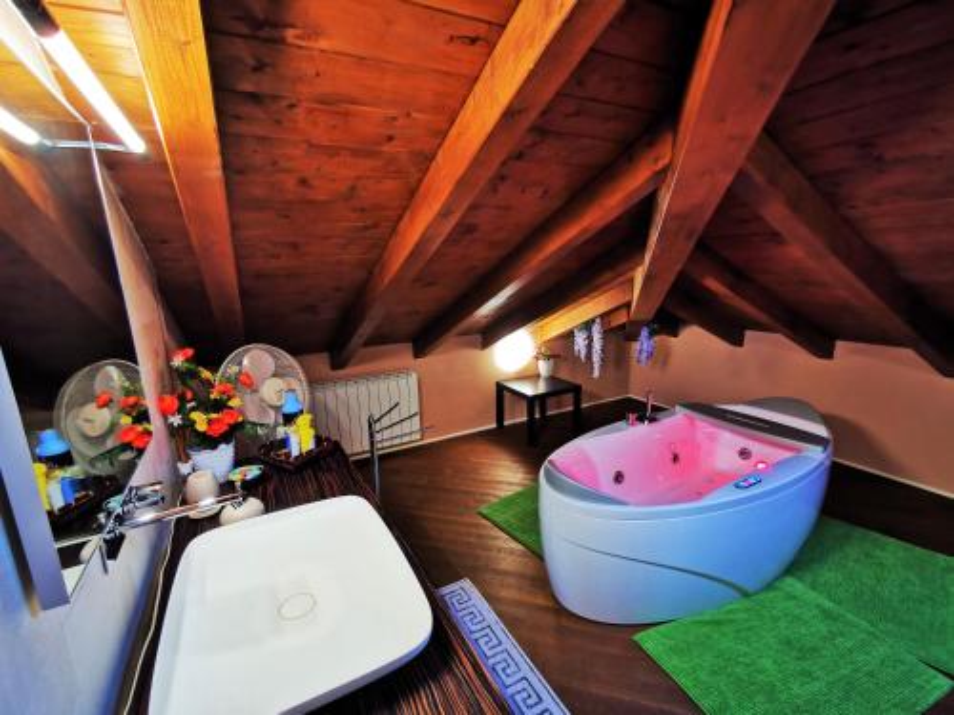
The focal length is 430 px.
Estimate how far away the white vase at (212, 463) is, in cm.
184.9
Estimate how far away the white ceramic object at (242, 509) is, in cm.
148.3
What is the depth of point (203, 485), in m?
1.63
